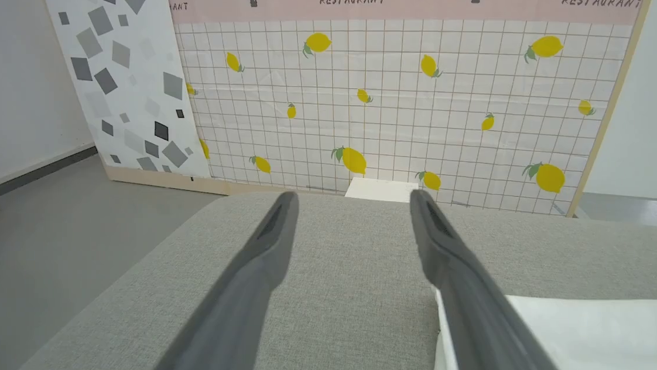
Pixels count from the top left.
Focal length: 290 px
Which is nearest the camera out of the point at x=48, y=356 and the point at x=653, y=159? The point at x=48, y=356
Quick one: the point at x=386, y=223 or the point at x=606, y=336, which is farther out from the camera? The point at x=386, y=223
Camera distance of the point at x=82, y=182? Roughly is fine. 56 inches
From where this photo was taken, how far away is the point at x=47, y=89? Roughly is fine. 55 inches
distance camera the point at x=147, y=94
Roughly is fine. 42 inches
